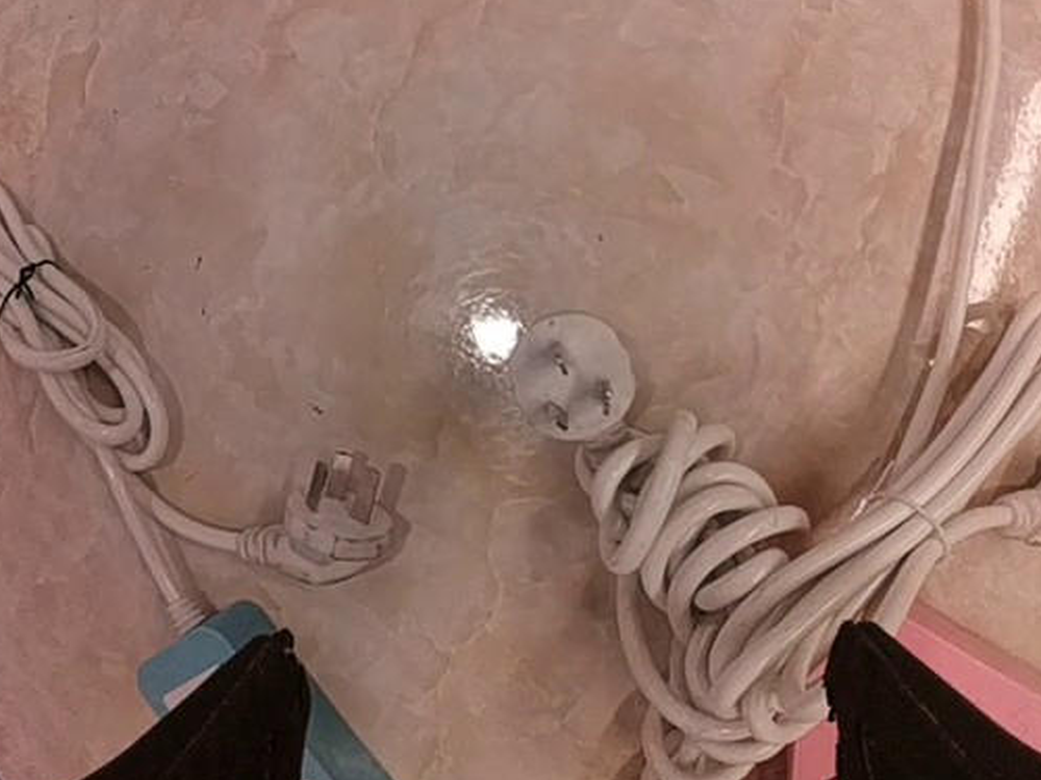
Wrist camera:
If the teal power strip rolls and bumps the plug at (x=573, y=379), does the plug get pushed right or left as the camera sees it? Answer: right
Right or left: which direction should I push the teal power strip to close its gap with the photo's centre line? Answer: right
